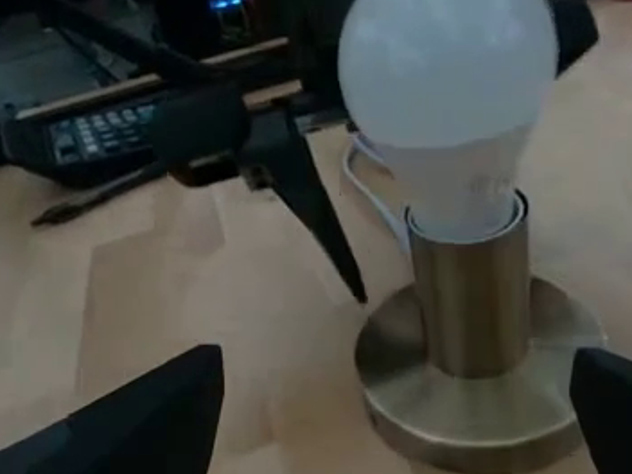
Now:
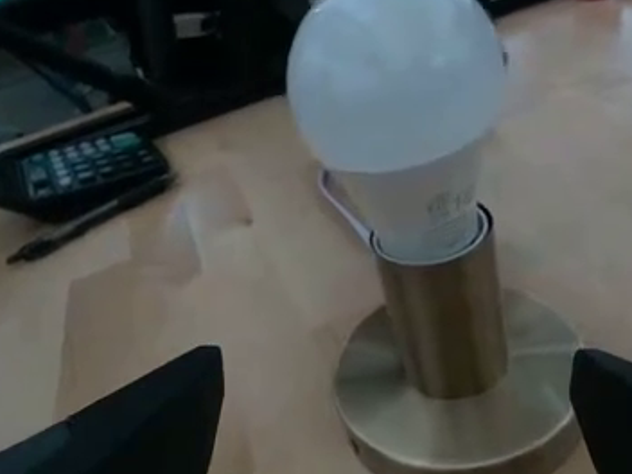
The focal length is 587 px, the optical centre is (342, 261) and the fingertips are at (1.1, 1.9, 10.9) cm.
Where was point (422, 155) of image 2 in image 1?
[468, 134]
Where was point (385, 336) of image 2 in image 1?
[411, 313]
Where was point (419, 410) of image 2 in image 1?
[439, 387]
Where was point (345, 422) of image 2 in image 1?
[365, 395]
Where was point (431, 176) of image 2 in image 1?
[475, 156]
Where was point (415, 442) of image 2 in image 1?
[433, 418]
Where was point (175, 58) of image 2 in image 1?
[205, 33]
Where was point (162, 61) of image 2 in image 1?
[192, 36]
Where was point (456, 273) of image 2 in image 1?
[489, 255]
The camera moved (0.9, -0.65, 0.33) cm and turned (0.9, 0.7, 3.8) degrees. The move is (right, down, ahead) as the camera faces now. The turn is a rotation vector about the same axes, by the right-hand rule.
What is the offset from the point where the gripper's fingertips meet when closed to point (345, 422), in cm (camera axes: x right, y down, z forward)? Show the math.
In image 1: (365, 395)
Lens distortion: small
With the camera's turn undone = (365, 395) rotated by (-0.9, -0.7, -3.8) degrees = (367, 403)
Parallax in x = 367 − 345 = 22 px
Pixels from centre = 367 − 342 = 25 px
Depth = (focal length × move right − pixels from centre × move ahead) / parallax = (587 × 0.9 − 25 × 0.33) / 22 = (528.3 − 8.25) / 22 = 520.05 / 22 = 23.6 cm
Right of the camera = (x − centre x) × depth / focal length = (345 − 342) × 23.6 / 587 = 0.1 cm
Down from the camera = (y − centre y) × depth / focal length = (422 − 261) × 23.6 / 587 = 6.5 cm
From the fingertips = (right, down, depth) − fingertips = (0.1, 6.5, 23.6) − (1.1, 1.9, 10.9) = (-1.0, 4.6, 12.7) cm
Between the fingers? no
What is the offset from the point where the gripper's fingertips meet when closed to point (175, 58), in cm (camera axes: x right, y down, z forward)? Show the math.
In image 1: (205, 33)
Lens distortion: small
With the camera's turn undone = (205, 33) rotated by (-0.9, -0.7, -3.8) degrees = (184, 53)
Parallax in x = 184 − 175 = 9 px, too small to triangulate
Estimated depth ≈ 25.9 cm
Right of the camera = (x − centre x) × depth / focal length = (175 − 342) × 25.9 / 587 = -7.4 cm
Down from the camera = (y − centre y) × depth / focal length = (58 − 261) × 25.9 / 587 = -9.0 cm
From the fingertips = (right, down, depth) − fingertips = (-7.4, -9.0, 25.9) − (1.1, 1.9, 10.9) = (-8.5, -10.9, 15.0) cm
Between the fingers? no
